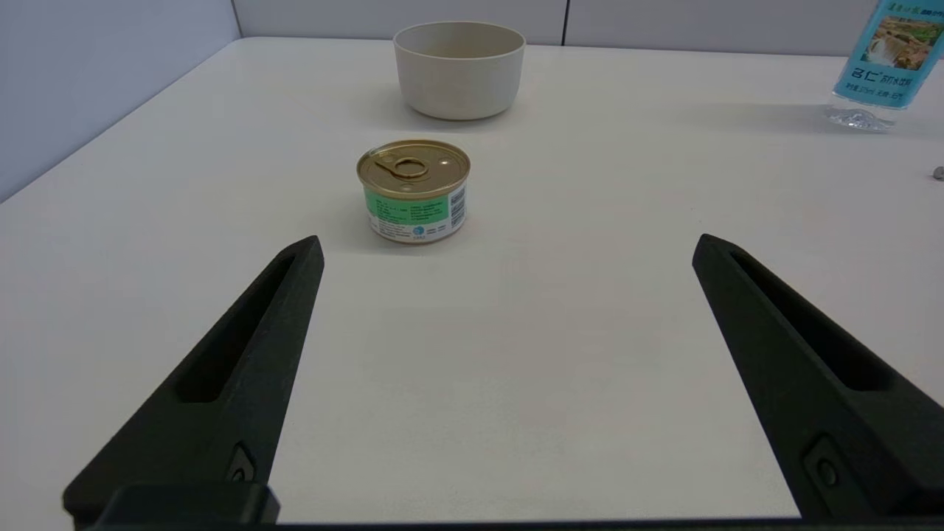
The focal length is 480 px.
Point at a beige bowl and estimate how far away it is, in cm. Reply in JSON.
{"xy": [459, 69], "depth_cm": 37.2}
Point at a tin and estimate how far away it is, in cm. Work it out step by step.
Pixel: (414, 190)
Edges: (363, 191), (465, 191)
Apparent span = 465 − 363 = 102 px
Actual span ≈ 6.0 cm
Depth = focal length × actual span / apparent span = 480 × 6.0 / 102 = 28.2 cm
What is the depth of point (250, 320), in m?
0.090
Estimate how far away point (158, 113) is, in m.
0.426
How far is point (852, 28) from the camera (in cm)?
57.9
